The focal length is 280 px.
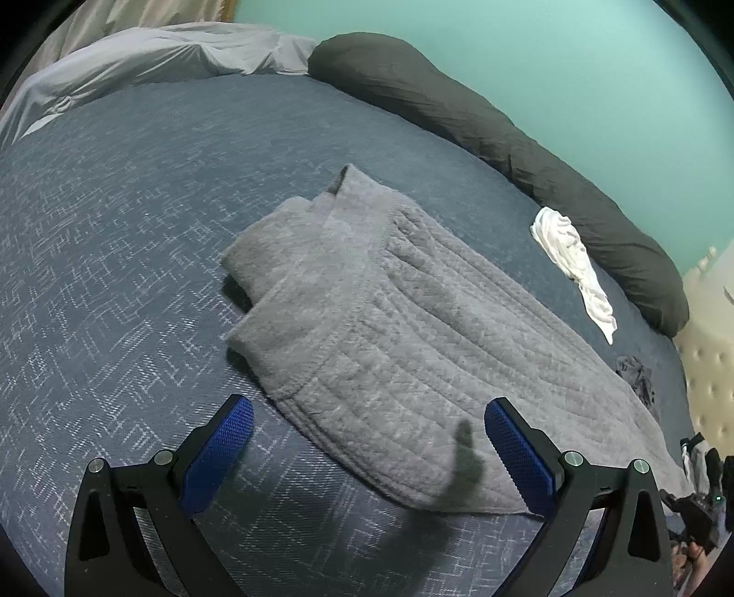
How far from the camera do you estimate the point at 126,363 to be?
10.4cm

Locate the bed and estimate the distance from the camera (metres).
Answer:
(138, 230), 0.148 metres

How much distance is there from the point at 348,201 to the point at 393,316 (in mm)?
80

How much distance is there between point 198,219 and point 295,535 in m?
0.21

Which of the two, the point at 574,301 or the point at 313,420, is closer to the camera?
the point at 313,420

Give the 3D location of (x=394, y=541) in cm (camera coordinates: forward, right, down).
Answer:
(11.6, 1.4, 12.2)

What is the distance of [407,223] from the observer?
184 mm

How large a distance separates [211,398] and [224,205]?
15.7cm

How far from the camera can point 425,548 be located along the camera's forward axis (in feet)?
0.39

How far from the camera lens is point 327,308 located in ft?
0.41

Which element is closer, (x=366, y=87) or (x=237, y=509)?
(x=237, y=509)

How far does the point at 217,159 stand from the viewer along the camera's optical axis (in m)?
0.23

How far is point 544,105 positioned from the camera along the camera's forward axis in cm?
68.2

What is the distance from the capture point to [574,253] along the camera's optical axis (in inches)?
21.60

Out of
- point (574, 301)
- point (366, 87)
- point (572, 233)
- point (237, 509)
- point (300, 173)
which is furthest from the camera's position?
point (366, 87)

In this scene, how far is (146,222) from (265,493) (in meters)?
0.20

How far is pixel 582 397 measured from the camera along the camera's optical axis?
19.1 cm

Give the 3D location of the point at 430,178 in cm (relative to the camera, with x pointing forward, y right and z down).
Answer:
(43.3, 10.5, -22.6)

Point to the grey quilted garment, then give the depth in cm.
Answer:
[395,331], 13.9 cm
